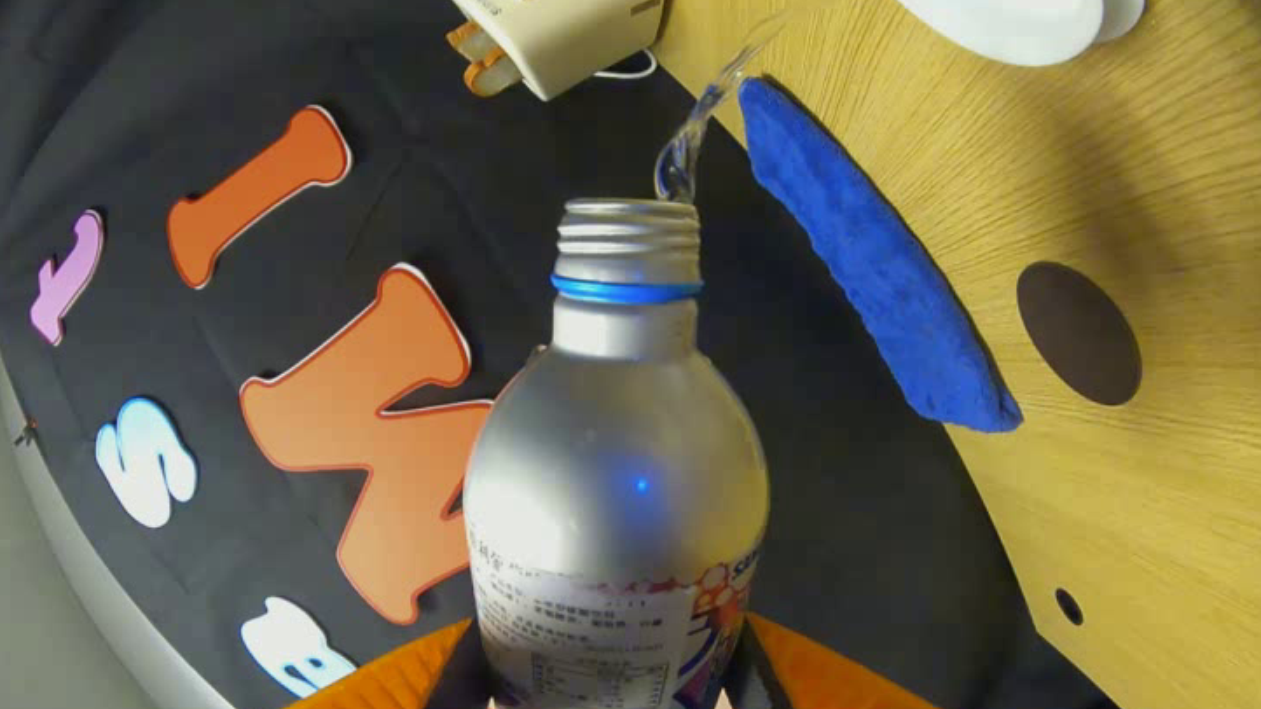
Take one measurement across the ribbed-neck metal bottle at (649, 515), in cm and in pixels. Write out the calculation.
Physical span: about 5.2 cm
Endpoints: (469, 472), (759, 542)
Span in the image = sqrt((759 - 469)^2 + (542 - 472)^2) = 298 px
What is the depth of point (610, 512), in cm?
8.1
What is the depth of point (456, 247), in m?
0.518
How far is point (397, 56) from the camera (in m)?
0.502
